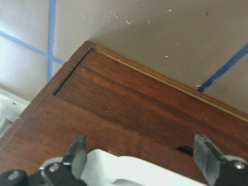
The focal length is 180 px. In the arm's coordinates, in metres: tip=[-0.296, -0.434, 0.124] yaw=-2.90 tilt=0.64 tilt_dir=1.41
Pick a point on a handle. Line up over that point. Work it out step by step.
Handle: pixel (116, 171)
Spot straight below the gripper: (140, 136)
Offset right in the picture ≈ -0.010 m
Offset up in the picture ≈ -0.003 m
Picture right, in the arm's axes = (cos(yaw), sin(yaw)) = (cos(-2.90), sin(-2.90)) = (-0.971, -0.239)
Picture up, in the arm's axes = (-sin(yaw), cos(yaw)) = (0.239, -0.971)
Move = offset right × picture right + offset up × picture up = -0.010 × (-0.971, -0.239) + (-0.003) × (0.239, -0.971) = (0.009, 0.005) m
Target = tip + move = (-0.296, -0.434) + (0.009, 0.005) = (-0.287, -0.429) m
Distance to move = √(0.009² + 0.005²) = 0.010 m
Lined up before moving (within 0.02 m)? 0.010 < 0.02, so yes
